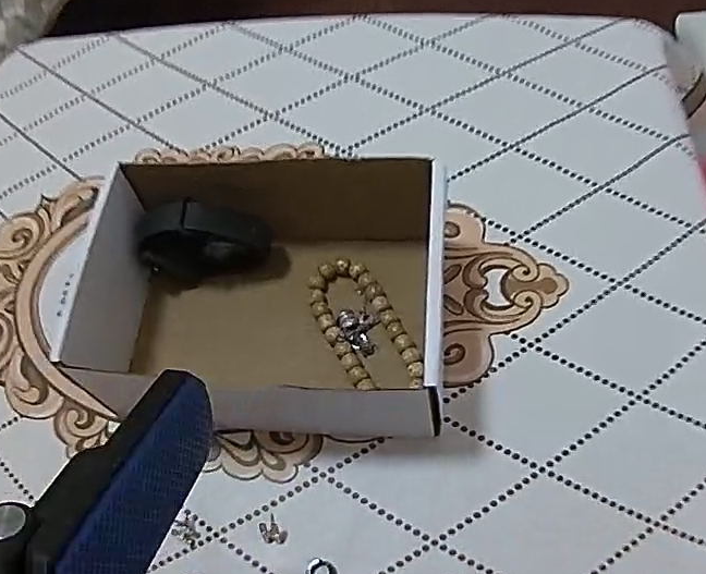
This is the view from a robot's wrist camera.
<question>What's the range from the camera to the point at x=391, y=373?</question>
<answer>34.8 centimeters</answer>
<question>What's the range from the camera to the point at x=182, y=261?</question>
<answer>37.9 centimeters</answer>
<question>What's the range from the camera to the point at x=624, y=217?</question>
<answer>37.5 centimeters</answer>
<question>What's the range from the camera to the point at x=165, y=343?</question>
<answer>37.5 centimeters</answer>
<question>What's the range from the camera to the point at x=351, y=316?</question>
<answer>36.0 centimeters</answer>
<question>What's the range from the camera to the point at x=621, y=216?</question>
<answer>37.6 centimeters</answer>
